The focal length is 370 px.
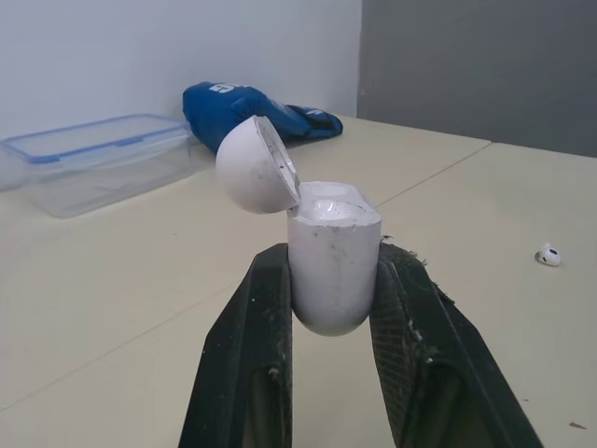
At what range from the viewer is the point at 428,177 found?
493 mm

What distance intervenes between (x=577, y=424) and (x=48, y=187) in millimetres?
489

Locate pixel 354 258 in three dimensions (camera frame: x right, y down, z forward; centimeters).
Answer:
(1.1, 0.7, 7.4)

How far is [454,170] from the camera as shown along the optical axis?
513 millimetres

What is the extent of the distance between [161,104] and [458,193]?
469 mm

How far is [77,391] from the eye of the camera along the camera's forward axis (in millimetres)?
213

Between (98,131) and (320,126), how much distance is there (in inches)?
14.34

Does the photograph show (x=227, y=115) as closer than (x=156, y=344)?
No

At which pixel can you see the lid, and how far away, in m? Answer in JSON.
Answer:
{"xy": [249, 165], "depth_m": 0.071}

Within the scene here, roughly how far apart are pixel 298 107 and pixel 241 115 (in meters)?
0.170

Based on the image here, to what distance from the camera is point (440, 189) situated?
0.455 meters

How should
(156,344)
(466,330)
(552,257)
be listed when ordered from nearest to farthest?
(466,330), (156,344), (552,257)

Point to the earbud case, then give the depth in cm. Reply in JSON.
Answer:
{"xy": [334, 267], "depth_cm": 7.4}

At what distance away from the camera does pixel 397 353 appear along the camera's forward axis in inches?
2.60

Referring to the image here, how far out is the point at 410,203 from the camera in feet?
1.388

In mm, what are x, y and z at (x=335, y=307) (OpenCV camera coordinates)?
(8, 17, 77)

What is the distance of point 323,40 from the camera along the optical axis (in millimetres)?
794

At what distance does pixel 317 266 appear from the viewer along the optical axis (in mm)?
75

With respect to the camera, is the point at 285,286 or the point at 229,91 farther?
the point at 229,91
